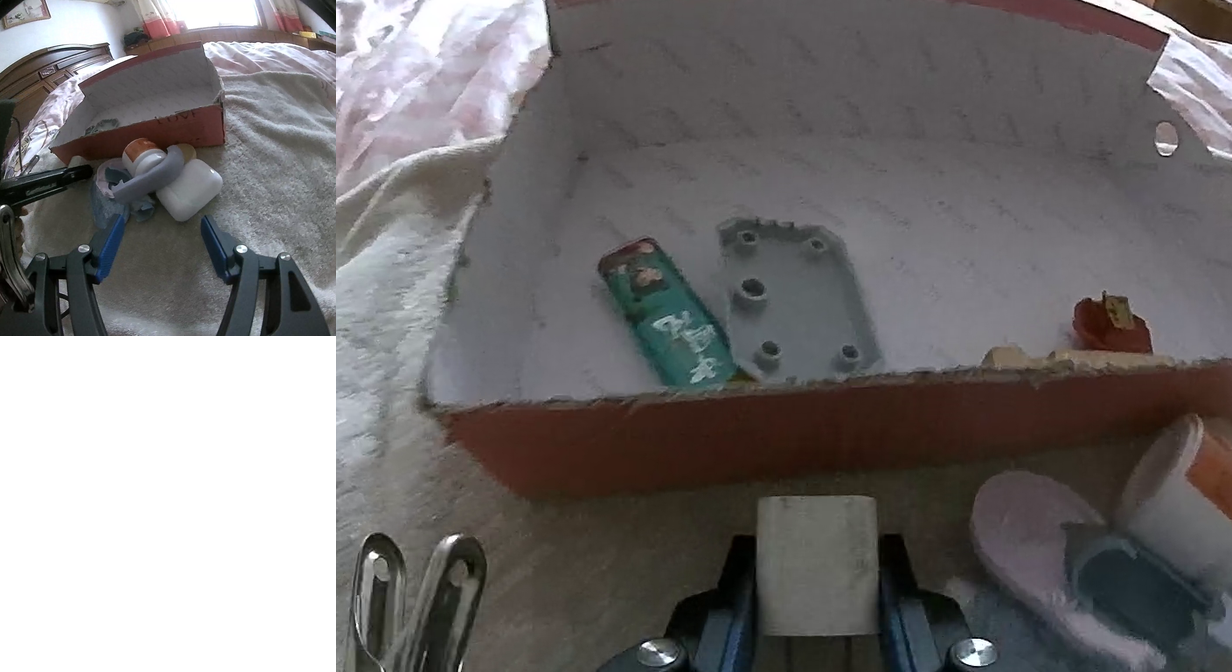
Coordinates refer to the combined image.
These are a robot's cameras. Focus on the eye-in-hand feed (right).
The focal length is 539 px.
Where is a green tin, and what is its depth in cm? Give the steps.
Position in the image: (668, 320)
Endpoints: (638, 343), (702, 301)
Size in the image = sqrt((702 - 638)**2 + (343 - 301)**2) = 77 px
Real size ~ 2.3 cm
Distance = focal length * real size / size in the image = 539 * 2.3 / 77 = 16.1 cm
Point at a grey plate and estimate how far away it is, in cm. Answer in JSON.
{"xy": [801, 312], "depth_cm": 15.8}
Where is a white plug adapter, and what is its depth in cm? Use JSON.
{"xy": [816, 563], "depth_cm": 10.4}
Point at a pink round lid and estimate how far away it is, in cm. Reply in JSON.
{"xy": [1021, 535], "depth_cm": 12.5}
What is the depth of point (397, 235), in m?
0.178
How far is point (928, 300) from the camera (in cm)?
17.7
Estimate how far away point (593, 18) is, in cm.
15.1
